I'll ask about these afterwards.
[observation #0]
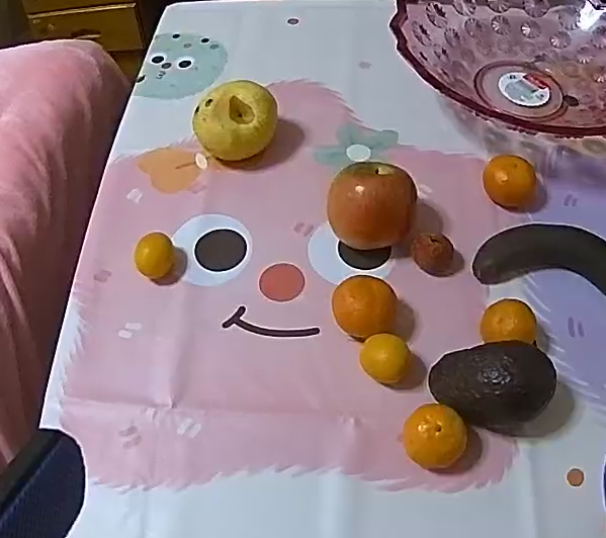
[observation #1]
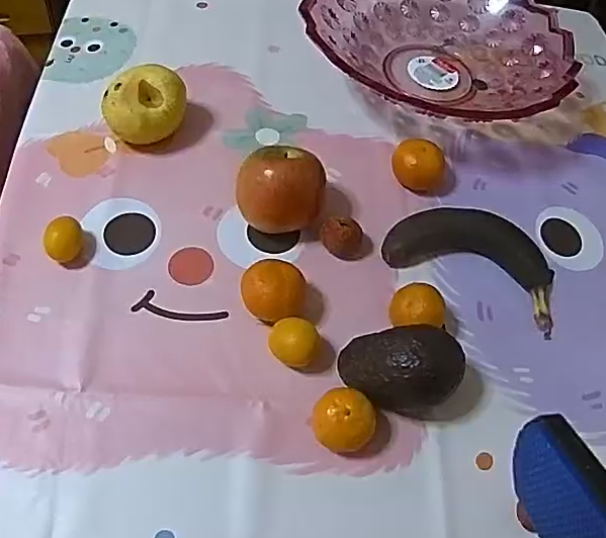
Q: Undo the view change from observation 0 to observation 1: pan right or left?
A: Left
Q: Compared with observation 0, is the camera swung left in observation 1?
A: No
